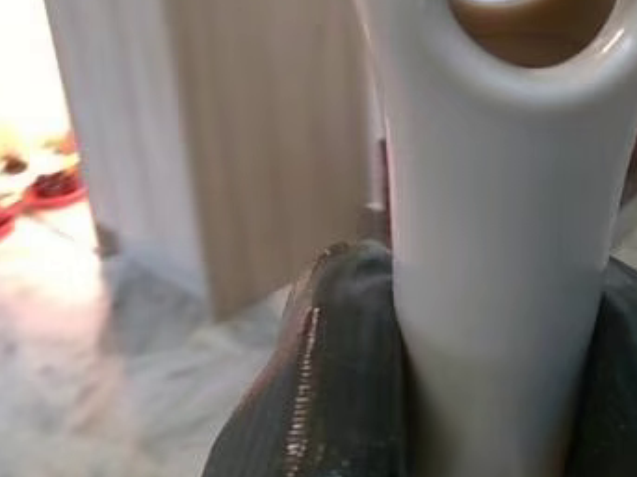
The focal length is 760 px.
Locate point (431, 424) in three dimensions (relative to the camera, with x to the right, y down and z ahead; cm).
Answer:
(1.2, 1.9, 7.7)

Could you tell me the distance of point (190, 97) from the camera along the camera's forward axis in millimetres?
1177

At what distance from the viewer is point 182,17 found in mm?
1118

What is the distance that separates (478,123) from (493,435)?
0.111ft

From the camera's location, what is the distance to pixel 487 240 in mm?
64

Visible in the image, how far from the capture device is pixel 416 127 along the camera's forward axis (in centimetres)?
6.2

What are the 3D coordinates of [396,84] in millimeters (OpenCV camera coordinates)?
(7, -13, 63)

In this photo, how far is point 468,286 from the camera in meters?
0.067

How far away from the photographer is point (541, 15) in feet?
0.221

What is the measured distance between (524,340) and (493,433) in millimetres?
12

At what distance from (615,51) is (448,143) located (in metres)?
0.016

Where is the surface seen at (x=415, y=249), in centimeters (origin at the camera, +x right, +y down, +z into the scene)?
(0.9, 0.1, 6.8)

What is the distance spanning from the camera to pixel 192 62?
45.47 inches

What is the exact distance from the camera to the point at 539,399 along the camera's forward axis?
0.240 ft

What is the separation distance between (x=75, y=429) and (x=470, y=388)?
117.6 cm

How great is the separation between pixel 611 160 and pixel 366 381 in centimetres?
2.8

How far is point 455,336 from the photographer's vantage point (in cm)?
7.0
